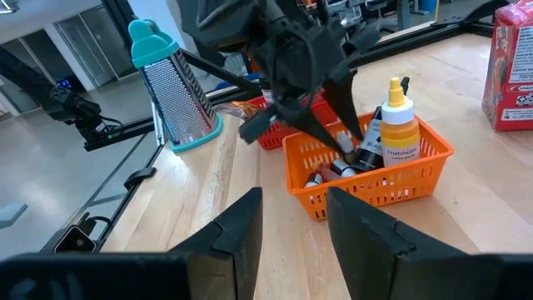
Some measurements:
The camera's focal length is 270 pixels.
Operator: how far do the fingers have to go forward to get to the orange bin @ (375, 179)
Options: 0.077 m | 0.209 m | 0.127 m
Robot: 0.127 m
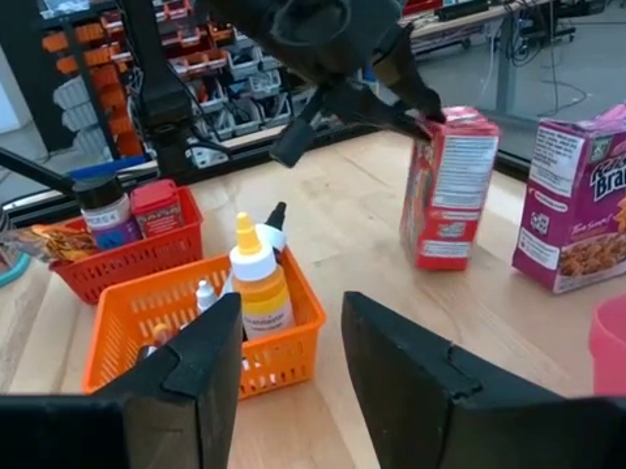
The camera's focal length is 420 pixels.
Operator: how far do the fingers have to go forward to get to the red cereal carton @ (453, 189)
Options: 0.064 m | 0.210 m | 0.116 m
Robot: 0.210 m
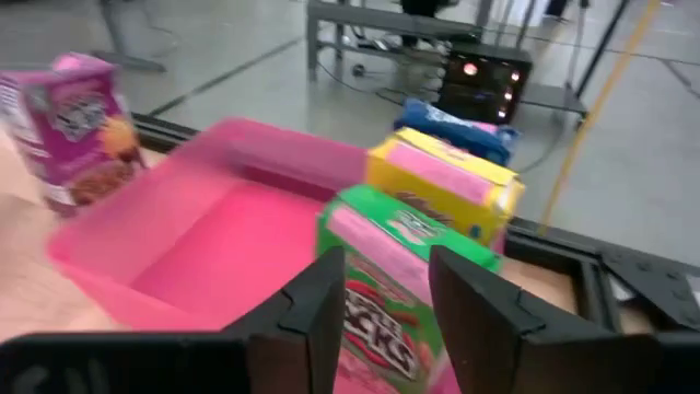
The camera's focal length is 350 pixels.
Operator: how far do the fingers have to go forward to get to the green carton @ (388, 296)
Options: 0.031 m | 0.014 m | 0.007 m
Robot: 0.031 m
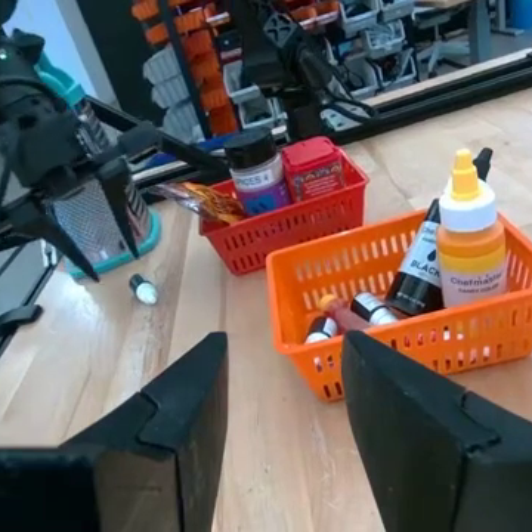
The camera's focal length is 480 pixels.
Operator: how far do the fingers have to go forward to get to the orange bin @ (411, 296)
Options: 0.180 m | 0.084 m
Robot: 0.180 m
